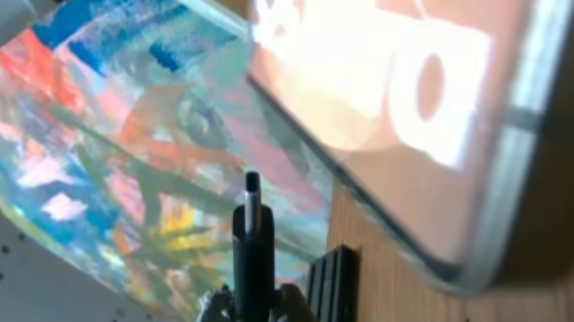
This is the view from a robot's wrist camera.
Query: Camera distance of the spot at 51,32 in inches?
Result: 36.0 in.
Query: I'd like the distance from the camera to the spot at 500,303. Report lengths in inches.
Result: 15.3 in, roughly.
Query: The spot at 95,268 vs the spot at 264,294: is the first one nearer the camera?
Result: No
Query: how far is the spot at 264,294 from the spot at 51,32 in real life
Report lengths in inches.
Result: That's roughly 38.2 in.
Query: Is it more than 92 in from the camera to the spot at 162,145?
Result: No
